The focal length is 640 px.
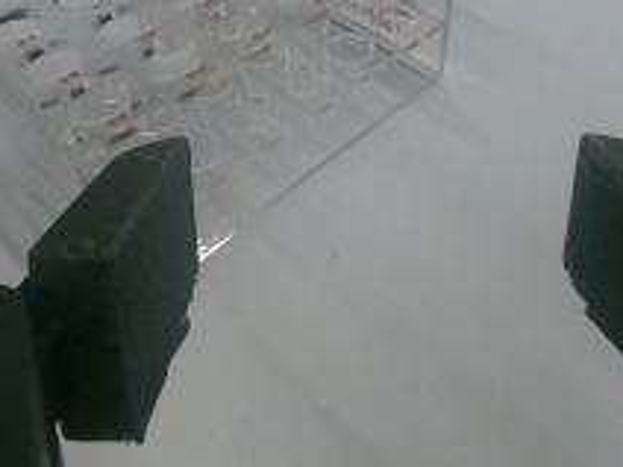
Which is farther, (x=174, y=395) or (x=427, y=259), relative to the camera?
(x=427, y=259)

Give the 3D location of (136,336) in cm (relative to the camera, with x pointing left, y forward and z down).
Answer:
(2.1, 8.0, 1.2)

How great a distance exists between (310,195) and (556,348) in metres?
0.098

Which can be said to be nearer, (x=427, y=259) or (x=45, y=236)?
(x=45, y=236)

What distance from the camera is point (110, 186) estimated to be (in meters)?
0.088

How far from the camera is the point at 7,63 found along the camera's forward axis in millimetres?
178

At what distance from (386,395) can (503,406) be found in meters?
0.034

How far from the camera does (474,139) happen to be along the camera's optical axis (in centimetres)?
24.5

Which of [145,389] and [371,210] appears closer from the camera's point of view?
[145,389]

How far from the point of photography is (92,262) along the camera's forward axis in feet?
0.237

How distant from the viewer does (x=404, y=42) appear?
26.1cm

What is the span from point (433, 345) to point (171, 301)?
0.122m

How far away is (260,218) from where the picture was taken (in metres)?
0.229

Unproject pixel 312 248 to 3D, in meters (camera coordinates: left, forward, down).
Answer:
(-0.001, 0.220, 0.005)

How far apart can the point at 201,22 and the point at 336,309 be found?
98mm

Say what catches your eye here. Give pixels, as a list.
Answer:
- clear plastic rack (215, 57)

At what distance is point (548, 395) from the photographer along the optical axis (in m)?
0.185

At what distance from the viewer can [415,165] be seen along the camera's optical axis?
23.9cm
